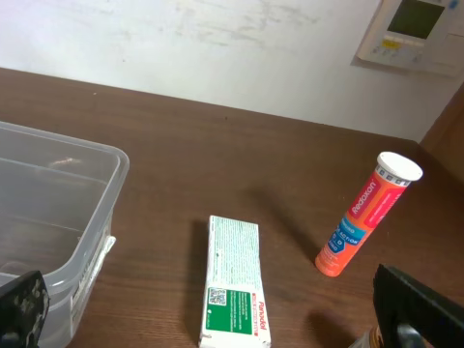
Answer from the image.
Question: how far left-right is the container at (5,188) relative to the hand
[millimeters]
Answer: Roughly 170 mm to the left.

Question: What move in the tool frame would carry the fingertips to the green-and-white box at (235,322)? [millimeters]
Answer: Shift 27 mm to the right, 123 mm down and 91 mm forward.

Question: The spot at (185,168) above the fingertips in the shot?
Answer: Yep.

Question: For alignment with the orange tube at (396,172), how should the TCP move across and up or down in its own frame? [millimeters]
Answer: Aligning the claw with the orange tube at (396,172) in gripper coordinates takes 154 mm to the right and 29 mm down.

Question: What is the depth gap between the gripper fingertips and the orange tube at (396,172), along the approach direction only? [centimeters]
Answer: Close to 15.0 cm.

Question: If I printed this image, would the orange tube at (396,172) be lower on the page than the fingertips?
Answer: Nope.

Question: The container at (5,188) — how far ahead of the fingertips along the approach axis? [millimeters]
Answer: About 170 mm along the axis.

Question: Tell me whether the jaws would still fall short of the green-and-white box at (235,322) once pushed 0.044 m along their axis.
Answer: yep

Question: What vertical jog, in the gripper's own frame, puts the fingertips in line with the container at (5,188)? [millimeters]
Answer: The up/down offset of the container at (5,188) from the tool axis, in the tool frame, is 55 mm down.

